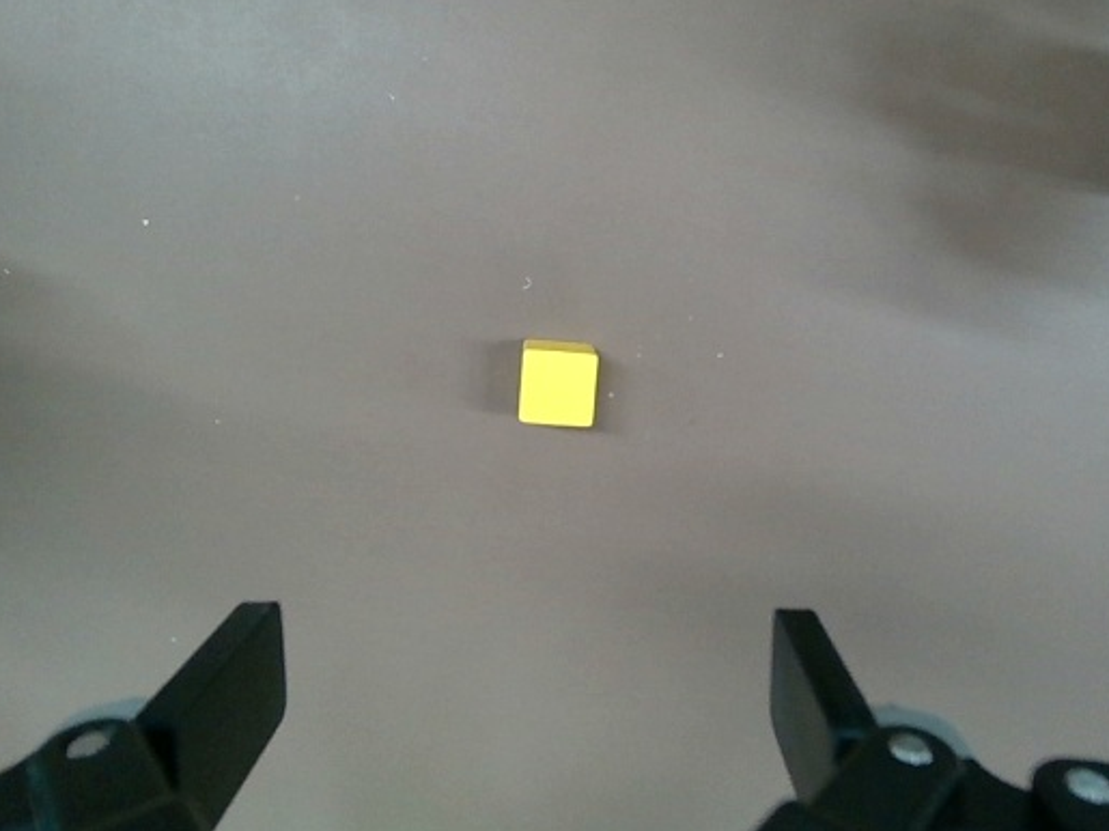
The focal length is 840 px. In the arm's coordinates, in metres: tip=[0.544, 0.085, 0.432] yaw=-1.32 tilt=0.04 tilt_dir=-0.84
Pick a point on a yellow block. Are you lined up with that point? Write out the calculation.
Yellow block: at (558, 375)
Spot straight below the gripper: (548, 360)
Gap right in the picture ≈ 0.007 m
Gap up in the picture ≈ -0.010 m
Picture right, in the arm's axes = (cos(yaw), sin(yaw)) = (cos(-1.32), sin(-1.32)) = (0.248, -0.969)
Picture up, in the arm's axes = (-sin(yaw), cos(yaw)) = (0.969, 0.248)
Move = gap right · picture right + gap up · picture up = 0.007 · (0.248, -0.969) + (-0.010) · (0.969, 0.248) = (-0.008, -0.009) m
Goal = tip + move = (0.544, 0.085) + (-0.008, -0.009) = (0.536, 0.076) m
Distance to move = √((-0.008)² + (-0.009)²) = 0.012 m
Lined up (within 0.02 m)? 0.012 < 0.02, so yes
